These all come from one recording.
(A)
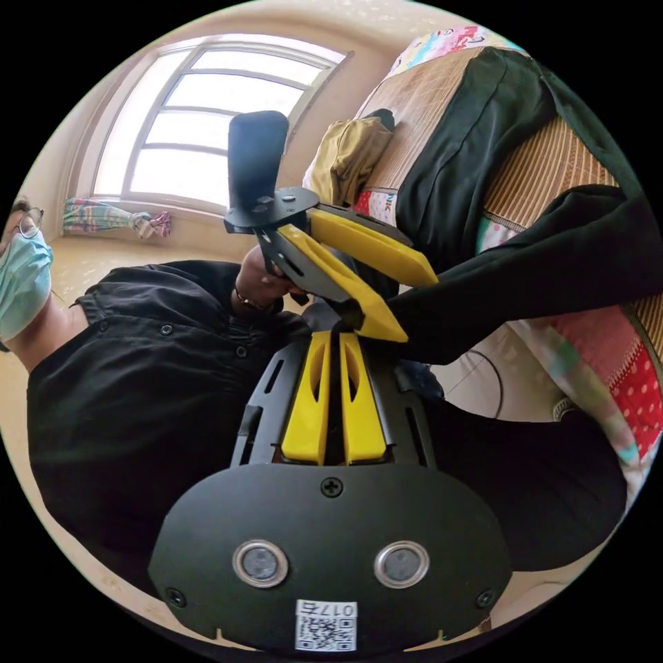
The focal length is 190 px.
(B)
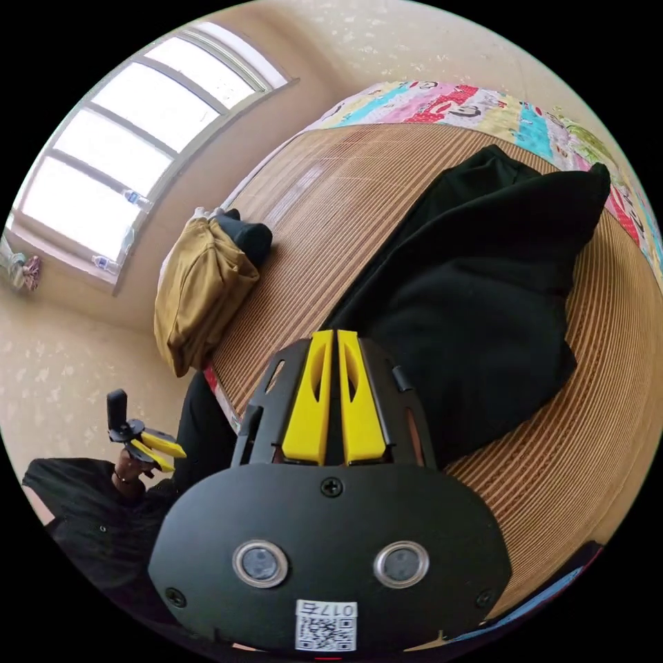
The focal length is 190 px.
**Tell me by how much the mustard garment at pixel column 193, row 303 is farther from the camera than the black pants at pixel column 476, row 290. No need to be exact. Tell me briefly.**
145mm, approximately.

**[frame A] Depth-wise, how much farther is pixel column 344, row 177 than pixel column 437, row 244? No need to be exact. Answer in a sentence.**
That's about 178mm.

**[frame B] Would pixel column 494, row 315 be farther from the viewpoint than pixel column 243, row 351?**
no

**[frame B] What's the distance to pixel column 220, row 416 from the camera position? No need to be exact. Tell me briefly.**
Somewhere near 394mm.

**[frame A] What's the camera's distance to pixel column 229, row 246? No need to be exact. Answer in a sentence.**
Its depth is about 1492mm.

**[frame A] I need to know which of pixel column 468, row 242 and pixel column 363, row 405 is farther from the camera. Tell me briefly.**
Pixel column 468, row 242, by depth.

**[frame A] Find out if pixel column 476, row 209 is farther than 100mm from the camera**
yes

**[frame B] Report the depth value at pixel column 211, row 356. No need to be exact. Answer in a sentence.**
Pixel column 211, row 356 sits about 399mm away.

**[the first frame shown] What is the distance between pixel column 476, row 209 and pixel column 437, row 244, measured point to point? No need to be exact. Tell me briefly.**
108mm

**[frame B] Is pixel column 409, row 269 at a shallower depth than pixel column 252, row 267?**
yes

